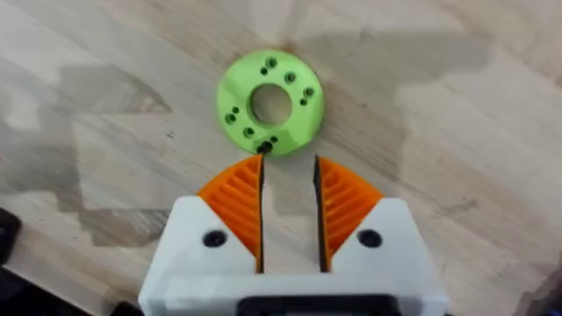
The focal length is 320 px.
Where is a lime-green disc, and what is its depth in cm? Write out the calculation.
Position in the image: (268, 67)
Edge pixels: (217, 102), (323, 102)
Apparent span = 323 - 217 = 106 px
True span: about 8.6 cm
Depth = focal length * true span / apparent span = 320 * 8.6 / 106 = 26.0 cm
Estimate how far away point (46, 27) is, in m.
0.28
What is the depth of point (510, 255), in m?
0.29
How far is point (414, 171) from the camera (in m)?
0.28
